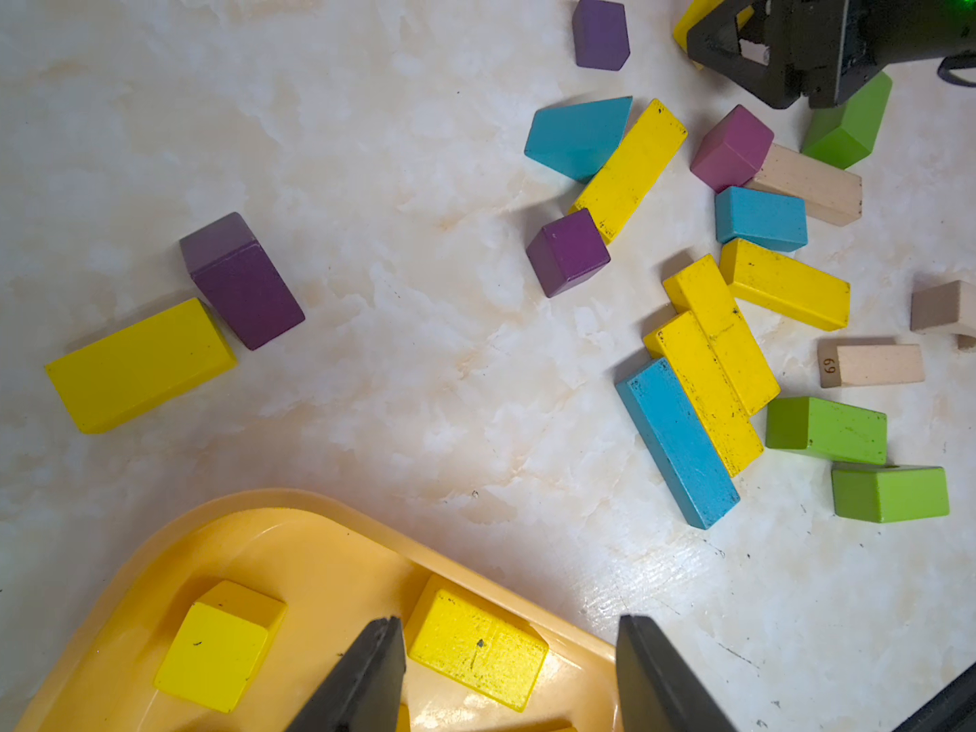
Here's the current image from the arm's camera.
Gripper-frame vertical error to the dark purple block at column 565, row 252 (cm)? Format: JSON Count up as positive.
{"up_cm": 4.2}

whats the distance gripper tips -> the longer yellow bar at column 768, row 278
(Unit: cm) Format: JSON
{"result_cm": 27.6}

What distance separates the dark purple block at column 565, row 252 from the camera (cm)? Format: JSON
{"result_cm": 23.1}

